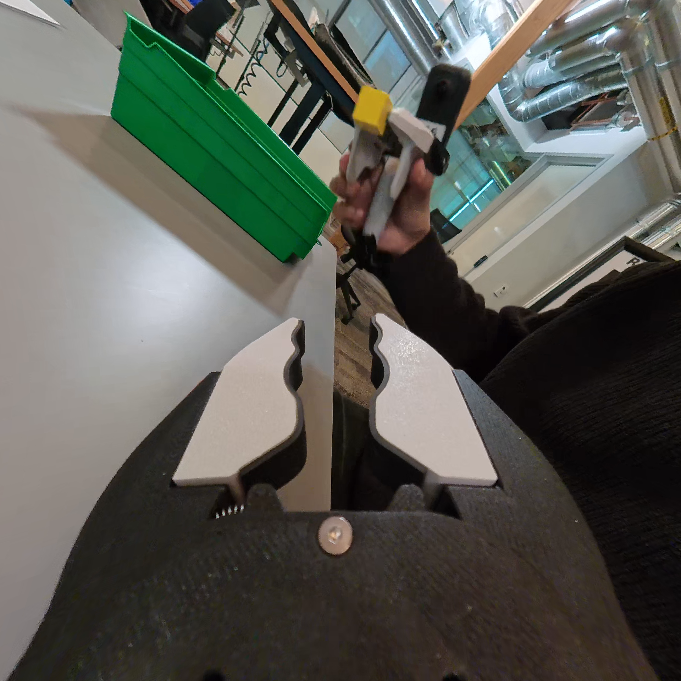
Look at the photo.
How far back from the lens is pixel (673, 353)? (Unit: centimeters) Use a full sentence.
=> Looking through the camera, pixel (673, 353) is about 23.2 cm away.
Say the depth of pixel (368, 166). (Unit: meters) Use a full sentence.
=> The distance from the camera to pixel (368, 166) is 0.292 m.
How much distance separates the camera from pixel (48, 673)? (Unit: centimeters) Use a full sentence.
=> From the viewpoint of this photo, pixel (48, 673) is 3.9 cm away.
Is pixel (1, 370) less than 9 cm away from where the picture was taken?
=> no
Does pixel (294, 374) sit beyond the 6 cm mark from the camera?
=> yes
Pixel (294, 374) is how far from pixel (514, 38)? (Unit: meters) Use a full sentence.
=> Pixel (514, 38) and pixel (294, 374) sit about 3.296 m from each other.
